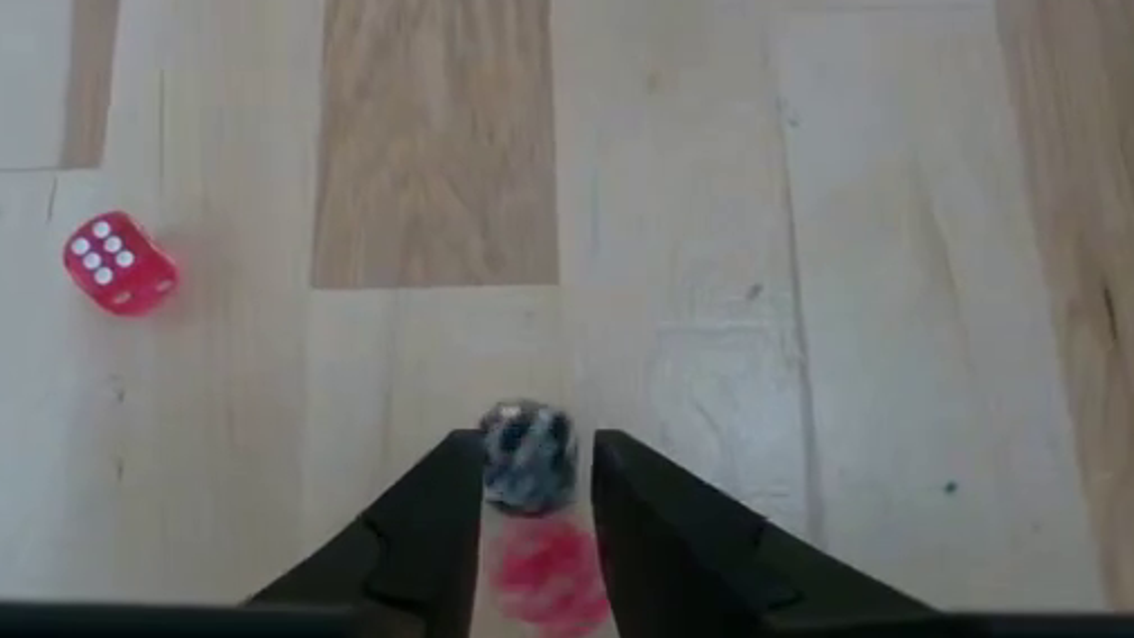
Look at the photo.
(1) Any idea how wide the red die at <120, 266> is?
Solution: My estimate is 1.8 cm.
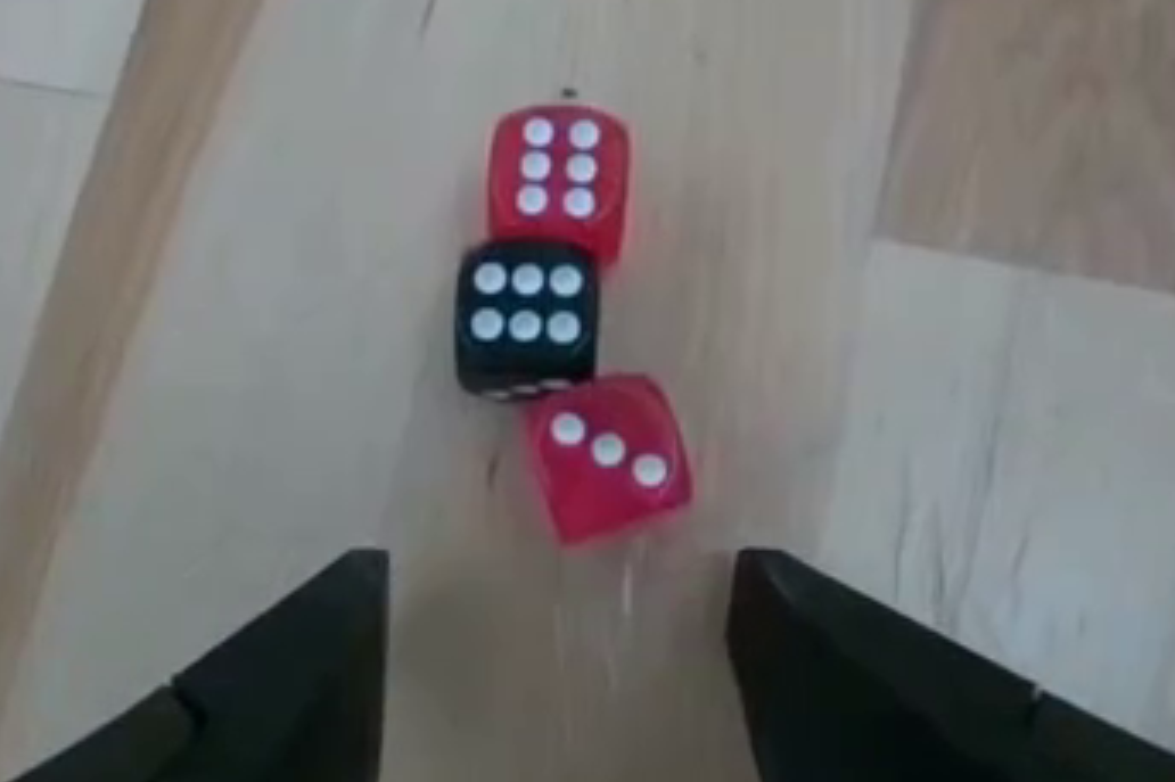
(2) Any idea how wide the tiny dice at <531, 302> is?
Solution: My estimate is 1.3 cm.
